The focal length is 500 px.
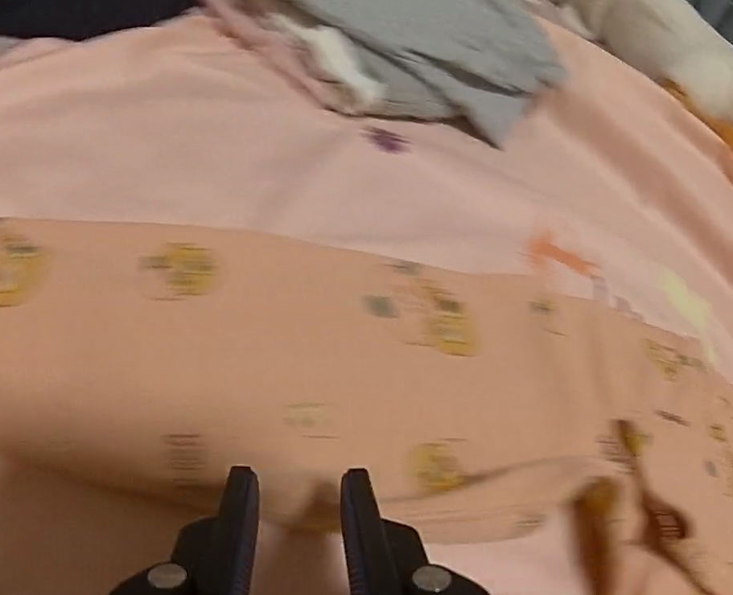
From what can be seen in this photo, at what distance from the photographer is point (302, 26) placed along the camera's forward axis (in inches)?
11.26

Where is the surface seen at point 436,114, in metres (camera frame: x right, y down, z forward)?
(0.050, -0.125, 0.318)

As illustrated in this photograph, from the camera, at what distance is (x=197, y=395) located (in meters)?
0.146

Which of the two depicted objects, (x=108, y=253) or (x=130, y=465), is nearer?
(x=130, y=465)

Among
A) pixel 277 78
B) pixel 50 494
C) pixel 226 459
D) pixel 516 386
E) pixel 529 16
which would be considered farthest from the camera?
pixel 529 16

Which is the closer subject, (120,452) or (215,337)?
(120,452)

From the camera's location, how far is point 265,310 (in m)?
0.178

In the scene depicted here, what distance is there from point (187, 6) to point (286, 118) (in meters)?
0.127

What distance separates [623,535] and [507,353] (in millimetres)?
98

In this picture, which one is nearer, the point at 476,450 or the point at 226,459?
the point at 226,459

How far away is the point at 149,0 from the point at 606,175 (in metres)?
0.408

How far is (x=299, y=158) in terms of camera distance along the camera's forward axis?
9.63 inches

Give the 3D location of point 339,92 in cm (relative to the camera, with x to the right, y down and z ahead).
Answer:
(-1.4, -12.7, 28.5)

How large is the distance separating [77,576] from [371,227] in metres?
0.187

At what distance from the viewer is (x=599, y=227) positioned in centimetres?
34.5

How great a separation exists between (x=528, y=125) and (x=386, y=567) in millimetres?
428

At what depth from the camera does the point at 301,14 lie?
0.933 ft

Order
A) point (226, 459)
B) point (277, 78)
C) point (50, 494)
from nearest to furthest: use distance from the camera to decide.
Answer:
point (50, 494) < point (226, 459) < point (277, 78)

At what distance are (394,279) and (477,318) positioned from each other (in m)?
0.043

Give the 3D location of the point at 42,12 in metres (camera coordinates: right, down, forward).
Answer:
(-0.193, -0.190, 0.222)

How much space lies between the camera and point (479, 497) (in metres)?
0.165

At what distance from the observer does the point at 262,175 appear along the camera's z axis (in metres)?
0.226

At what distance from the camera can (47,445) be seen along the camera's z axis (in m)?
0.116
